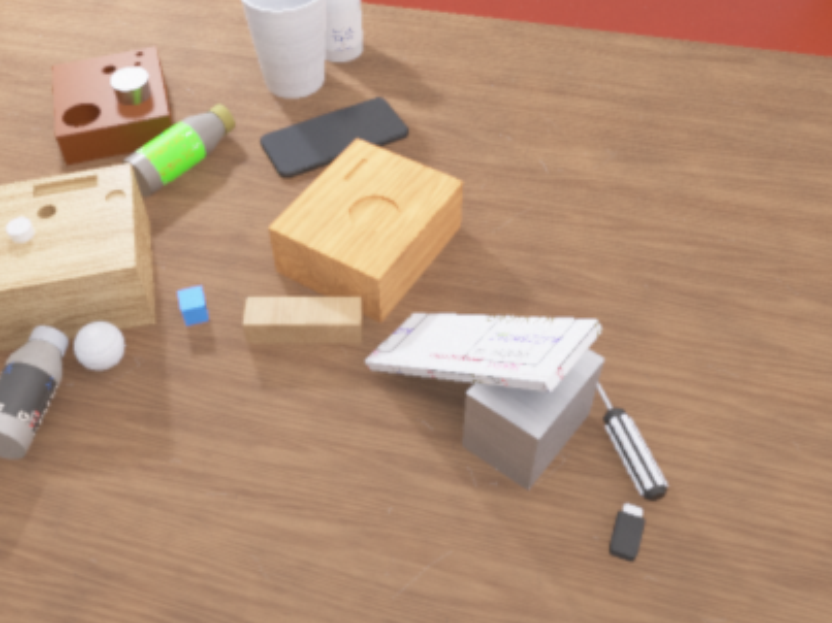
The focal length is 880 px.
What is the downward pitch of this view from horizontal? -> 51 degrees
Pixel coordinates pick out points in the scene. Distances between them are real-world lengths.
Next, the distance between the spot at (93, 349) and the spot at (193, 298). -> 9 cm
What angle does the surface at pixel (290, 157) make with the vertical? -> 90 degrees
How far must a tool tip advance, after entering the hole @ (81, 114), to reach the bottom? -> 2 cm
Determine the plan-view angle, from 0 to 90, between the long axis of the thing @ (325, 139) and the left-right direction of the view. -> 27 degrees
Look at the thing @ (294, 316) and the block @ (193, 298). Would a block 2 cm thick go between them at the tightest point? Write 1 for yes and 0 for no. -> 1
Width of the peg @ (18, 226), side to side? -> 2 cm
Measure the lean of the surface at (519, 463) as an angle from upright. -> 0 degrees
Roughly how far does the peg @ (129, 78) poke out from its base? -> 2 cm
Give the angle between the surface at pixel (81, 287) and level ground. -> 89 degrees
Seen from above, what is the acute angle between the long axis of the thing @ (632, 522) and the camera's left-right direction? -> 70 degrees
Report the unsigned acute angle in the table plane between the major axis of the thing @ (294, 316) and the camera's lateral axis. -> 0 degrees
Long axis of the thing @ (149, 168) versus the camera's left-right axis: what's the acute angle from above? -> 51 degrees
